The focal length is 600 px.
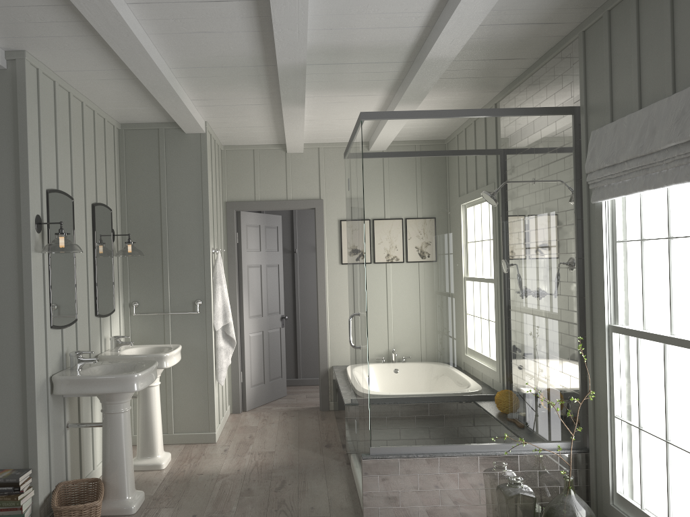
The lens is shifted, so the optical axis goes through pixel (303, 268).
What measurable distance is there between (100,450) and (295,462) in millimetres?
1470

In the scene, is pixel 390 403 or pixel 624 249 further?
pixel 390 403

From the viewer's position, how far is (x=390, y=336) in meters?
3.31

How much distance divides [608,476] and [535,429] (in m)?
0.42

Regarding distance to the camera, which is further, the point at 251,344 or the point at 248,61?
the point at 251,344

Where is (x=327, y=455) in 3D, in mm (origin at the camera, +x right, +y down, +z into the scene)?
(188, 1494, 4739)

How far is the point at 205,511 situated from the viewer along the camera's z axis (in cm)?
372

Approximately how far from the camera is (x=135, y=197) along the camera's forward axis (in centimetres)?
515

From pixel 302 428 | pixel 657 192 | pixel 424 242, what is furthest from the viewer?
pixel 302 428

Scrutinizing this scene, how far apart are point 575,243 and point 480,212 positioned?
0.56 meters

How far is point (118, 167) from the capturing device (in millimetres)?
5090

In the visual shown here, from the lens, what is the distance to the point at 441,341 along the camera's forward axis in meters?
3.31

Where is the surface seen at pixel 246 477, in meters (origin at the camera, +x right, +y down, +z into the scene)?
(-0.41, 1.51, 4.29)

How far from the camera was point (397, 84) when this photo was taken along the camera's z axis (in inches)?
166

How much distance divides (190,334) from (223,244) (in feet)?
4.17

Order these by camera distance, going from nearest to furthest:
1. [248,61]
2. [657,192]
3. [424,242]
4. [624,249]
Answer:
[657,192]
[624,249]
[424,242]
[248,61]

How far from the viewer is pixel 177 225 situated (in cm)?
515

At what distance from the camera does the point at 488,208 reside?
331cm

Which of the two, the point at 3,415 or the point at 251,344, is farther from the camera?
the point at 251,344

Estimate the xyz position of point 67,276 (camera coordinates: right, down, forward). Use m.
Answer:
(-1.53, 0.06, 3.86)

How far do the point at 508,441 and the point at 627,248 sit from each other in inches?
47.9

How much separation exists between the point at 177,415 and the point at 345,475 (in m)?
1.66

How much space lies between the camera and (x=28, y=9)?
2844mm
